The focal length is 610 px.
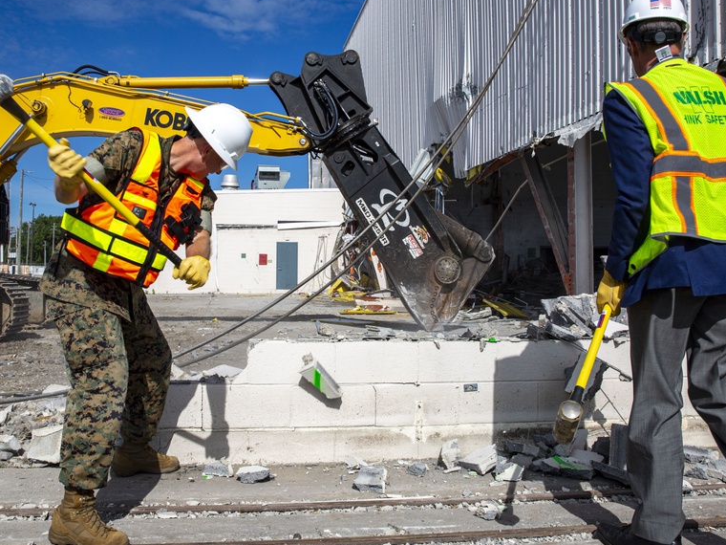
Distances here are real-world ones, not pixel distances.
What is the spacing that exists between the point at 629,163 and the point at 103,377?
88.5 inches

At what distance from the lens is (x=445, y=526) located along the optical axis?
265 centimetres

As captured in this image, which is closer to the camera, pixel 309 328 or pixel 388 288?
pixel 309 328

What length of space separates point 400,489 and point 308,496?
0.47m

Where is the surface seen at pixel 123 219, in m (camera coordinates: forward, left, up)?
(2.58, 1.02, 0.23)

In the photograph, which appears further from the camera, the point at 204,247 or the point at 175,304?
the point at 175,304

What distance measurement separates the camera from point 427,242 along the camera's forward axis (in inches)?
253

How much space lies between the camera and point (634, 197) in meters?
2.23

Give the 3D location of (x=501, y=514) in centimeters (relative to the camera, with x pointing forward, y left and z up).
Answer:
(276, -62, -109)

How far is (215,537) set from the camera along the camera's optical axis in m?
2.53

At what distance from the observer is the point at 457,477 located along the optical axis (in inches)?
128

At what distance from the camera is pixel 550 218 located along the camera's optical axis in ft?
30.9

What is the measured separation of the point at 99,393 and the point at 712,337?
240 cm

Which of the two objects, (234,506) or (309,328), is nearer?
(234,506)

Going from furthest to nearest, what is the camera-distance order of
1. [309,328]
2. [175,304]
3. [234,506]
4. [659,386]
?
[175,304]
[309,328]
[234,506]
[659,386]

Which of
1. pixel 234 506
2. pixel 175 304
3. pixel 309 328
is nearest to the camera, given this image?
pixel 234 506

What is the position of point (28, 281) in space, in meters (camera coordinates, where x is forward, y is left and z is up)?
(9.70, 5.32, -0.14)

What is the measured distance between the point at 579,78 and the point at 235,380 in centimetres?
620

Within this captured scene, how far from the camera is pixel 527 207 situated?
1666 cm

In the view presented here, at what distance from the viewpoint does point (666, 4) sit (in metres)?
2.34

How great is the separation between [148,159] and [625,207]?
1.99m

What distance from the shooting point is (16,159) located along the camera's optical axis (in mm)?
8027

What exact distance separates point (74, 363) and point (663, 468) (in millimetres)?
2327
